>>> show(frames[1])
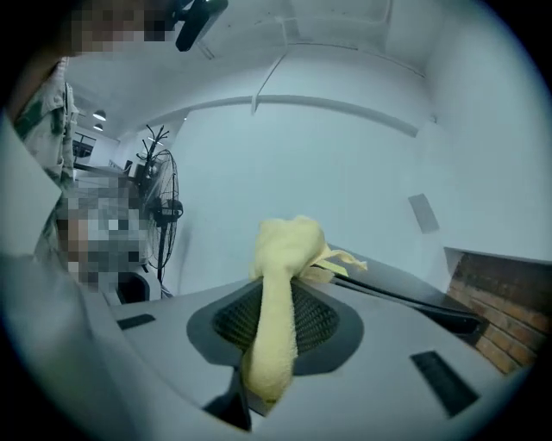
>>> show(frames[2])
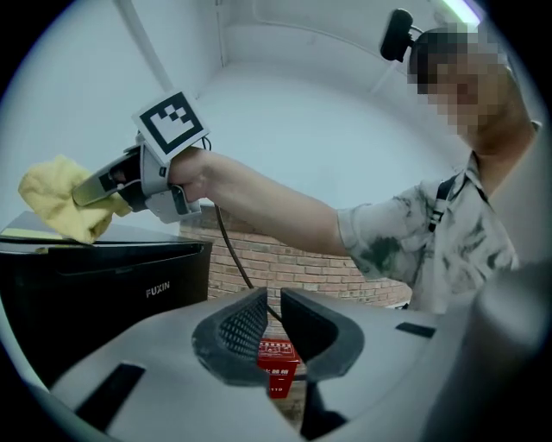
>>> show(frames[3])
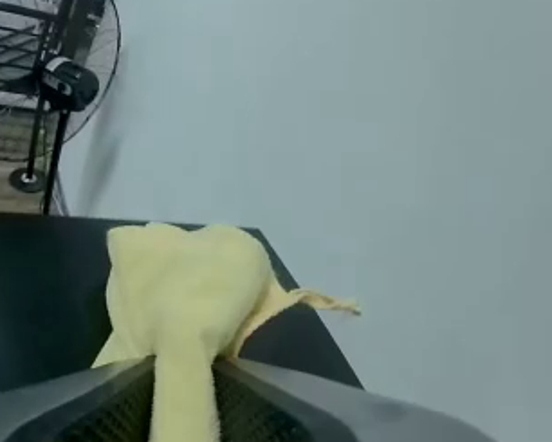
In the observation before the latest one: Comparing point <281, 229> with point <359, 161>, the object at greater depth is point <359, 161>.
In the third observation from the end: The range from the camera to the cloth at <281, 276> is 99mm.
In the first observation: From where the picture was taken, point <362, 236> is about 660mm away.
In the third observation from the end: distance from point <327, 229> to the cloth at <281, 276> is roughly 683mm
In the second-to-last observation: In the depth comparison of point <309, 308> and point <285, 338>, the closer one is point <309, 308>.
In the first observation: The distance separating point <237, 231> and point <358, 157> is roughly 928mm.
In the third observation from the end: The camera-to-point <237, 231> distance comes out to 865mm.
